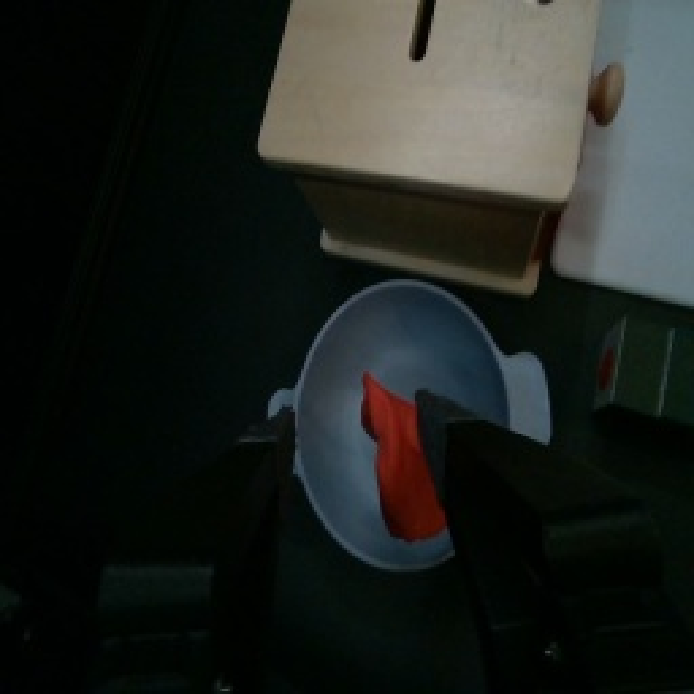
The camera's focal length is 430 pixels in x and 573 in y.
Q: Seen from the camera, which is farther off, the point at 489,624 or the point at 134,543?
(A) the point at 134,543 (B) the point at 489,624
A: B
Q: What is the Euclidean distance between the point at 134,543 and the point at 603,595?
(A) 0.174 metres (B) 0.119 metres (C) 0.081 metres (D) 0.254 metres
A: C
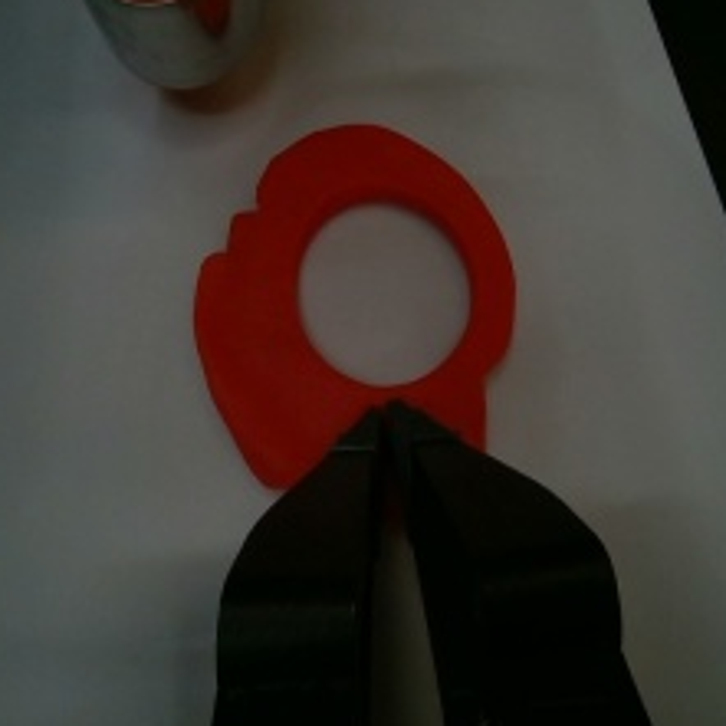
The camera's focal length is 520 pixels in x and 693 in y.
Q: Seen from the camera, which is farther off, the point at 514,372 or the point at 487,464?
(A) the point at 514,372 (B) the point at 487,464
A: A
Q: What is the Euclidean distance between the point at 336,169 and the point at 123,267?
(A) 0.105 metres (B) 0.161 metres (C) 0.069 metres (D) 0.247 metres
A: C
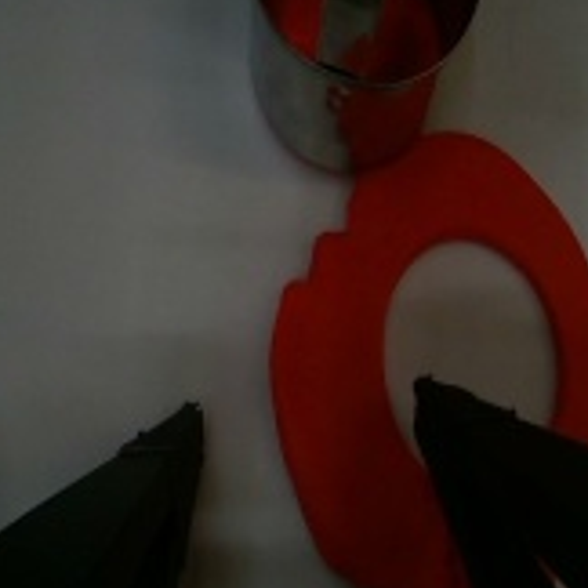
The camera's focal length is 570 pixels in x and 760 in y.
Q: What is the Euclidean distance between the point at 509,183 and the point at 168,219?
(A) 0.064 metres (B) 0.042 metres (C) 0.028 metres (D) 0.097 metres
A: D
